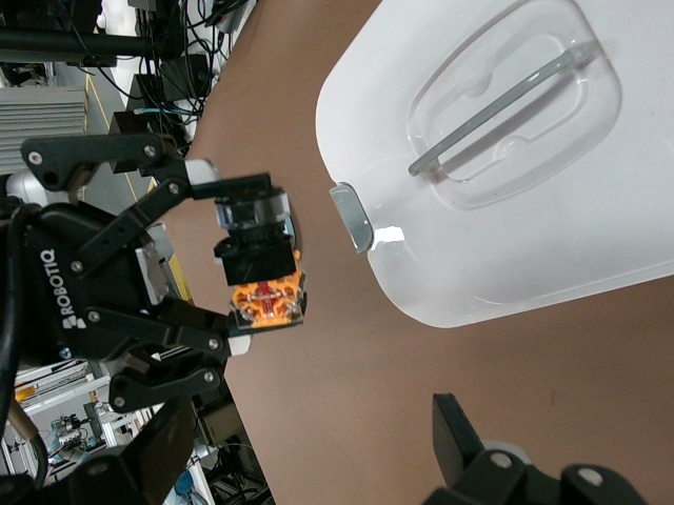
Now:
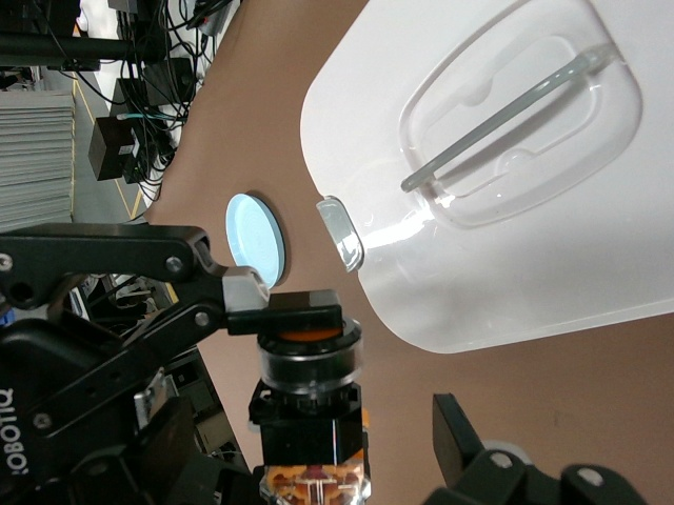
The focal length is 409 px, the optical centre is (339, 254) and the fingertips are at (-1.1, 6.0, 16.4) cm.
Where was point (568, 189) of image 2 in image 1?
[558, 172]
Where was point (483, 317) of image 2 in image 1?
[481, 290]
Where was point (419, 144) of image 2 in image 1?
[425, 133]
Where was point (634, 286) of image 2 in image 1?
[617, 258]
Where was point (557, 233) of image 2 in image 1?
[548, 211]
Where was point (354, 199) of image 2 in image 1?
[364, 185]
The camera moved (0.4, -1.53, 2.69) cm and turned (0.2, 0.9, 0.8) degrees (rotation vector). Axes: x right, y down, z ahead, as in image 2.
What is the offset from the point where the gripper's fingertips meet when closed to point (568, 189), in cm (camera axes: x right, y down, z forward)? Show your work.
In image 1: (558, 172)
Lens distortion: small
With the camera's turn undone = (558, 172) rotated by (-0.2, -0.9, -0.8) degrees = (549, 171)
Parallax in x = 549 - 568 = -19 px
Pixels from centre = 549 - 339 = 210 px
Depth = (focal length * move right - pixels from centre * move ahead) / parallax = (409 * 0.4 - 210 * 2.69) / (-19) = (163.6 - 564.9) / (-19) = -401.3 / (-19) = 21.1 cm
Right of the camera = (x - centre x) * depth / focal length = (568 - 339) * 21.1 / 409 = 11.8 cm
Down from the camera = (y - centre y) * depth / focal length = (189 - 254) * 21.1 / 409 = -3.4 cm
From the fingertips = (right, down, depth) - fingertips = (11.8, -3.4, 21.1) - (-1.1, 6.0, 16.4) = (12.9, -9.4, 4.7) cm
Between the fingers? no
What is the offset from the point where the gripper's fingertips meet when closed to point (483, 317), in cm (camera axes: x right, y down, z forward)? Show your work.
In image 1: (481, 290)
Lens distortion: small
With the camera's turn undone = (481, 290) rotated by (-0.2, -0.9, -0.8) degrees = (474, 289)
Parallax in y = 289 - 317 = -28 px
Pixels from centre = 289 - 254 = 35 px
Depth = (focal length * move down - pixels from centre * move ahead) / parallax = (409 * (-1.53) - 35 * 2.69) / (-28) = (-625.77 - 94.15) / (-28) = -719.92 / (-28) = 25.7 cm
Right of the camera = (x - centre x) * depth / focal length = (483 - 339) * 25.7 / 409 = 9.0 cm
Down from the camera = (y - centre y) * depth / focal length = (317 - 254) * 25.7 / 409 = 4.0 cm
From the fingertips = (right, down, depth) - fingertips = (9.0, 4.0, 25.7) - (-1.1, 6.0, 16.4) = (10.1, -2.0, 9.3) cm
Between the fingers? no
